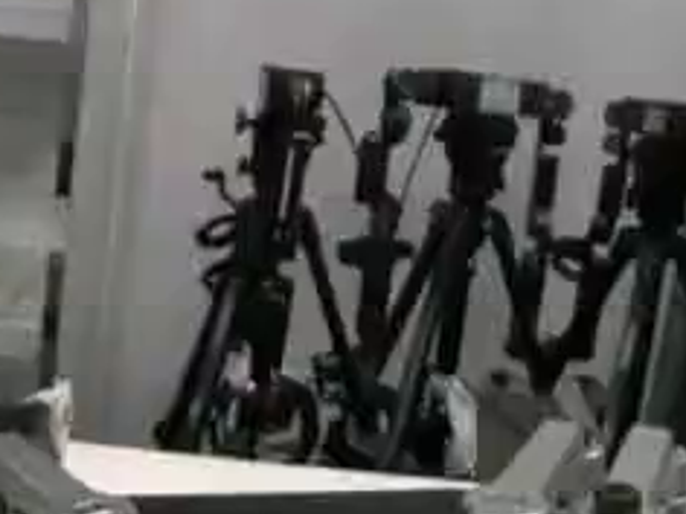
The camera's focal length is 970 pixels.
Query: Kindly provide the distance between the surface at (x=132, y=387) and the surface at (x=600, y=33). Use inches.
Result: It's about 39.7 inches.
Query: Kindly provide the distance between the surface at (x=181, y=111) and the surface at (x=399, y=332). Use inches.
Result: It's about 21.4 inches.
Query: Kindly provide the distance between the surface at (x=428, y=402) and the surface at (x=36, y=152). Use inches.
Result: It's about 26.5 inches.
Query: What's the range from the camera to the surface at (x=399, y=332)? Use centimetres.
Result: Roughly 130.2 centimetres from the viewpoint.
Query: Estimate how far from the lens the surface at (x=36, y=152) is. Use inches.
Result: 55.0 inches from the camera.
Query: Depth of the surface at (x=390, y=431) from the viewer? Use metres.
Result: Maybe 1.271 metres.
